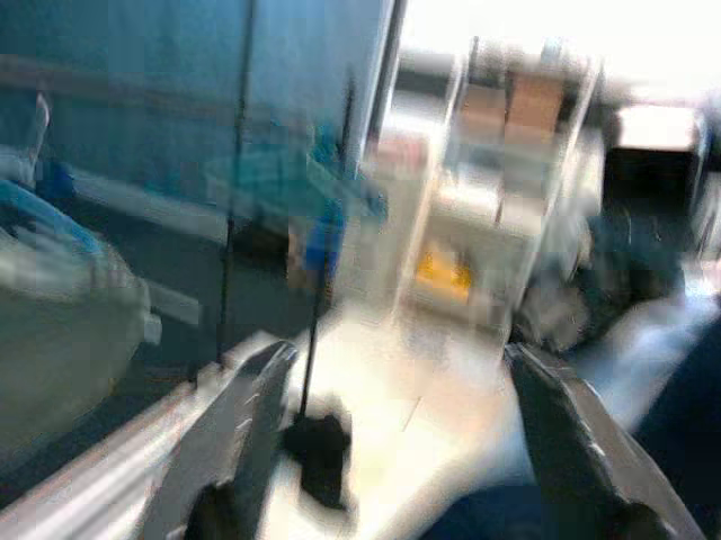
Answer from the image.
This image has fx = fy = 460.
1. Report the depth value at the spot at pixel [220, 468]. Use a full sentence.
The distance from the camera to the spot at pixel [220, 468] is 69 mm.
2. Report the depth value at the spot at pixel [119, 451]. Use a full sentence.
The distance from the camera to the spot at pixel [119, 451] is 1082 mm.
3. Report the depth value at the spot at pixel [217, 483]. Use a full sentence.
The distance from the camera to the spot at pixel [217, 483] is 67 mm.
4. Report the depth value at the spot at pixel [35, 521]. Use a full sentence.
The distance from the camera to the spot at pixel [35, 521] is 900 mm.
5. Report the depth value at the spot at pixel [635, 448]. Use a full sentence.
The distance from the camera to the spot at pixel [635, 448] is 75 mm.
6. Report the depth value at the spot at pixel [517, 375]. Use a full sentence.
The distance from the camera to the spot at pixel [517, 375] is 105 mm.
